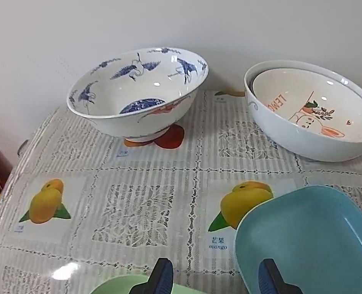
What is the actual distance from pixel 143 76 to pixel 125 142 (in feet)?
0.38

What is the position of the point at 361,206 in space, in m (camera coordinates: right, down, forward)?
(0.210, 0.059, 0.210)

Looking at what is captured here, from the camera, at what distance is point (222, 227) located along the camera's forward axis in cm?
21.3

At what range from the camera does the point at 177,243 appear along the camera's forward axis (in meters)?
0.21

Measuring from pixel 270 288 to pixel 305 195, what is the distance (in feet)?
0.51

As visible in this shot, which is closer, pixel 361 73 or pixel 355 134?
pixel 355 134

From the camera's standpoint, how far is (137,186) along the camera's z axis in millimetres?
264

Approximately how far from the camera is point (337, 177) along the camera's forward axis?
241 mm

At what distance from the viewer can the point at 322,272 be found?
165 mm

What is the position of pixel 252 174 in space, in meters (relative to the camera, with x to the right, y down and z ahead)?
(0.082, 0.030, 0.260)

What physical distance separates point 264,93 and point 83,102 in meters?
0.25

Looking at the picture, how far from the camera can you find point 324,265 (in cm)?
16.9

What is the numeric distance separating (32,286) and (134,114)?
0.21 meters

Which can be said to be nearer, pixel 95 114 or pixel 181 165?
pixel 181 165

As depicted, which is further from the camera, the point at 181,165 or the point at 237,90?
the point at 237,90

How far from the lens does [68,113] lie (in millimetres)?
400

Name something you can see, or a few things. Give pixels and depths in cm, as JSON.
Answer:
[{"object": "blue plate", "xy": [315, 245], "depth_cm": 18.4}]

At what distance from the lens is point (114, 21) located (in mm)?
338
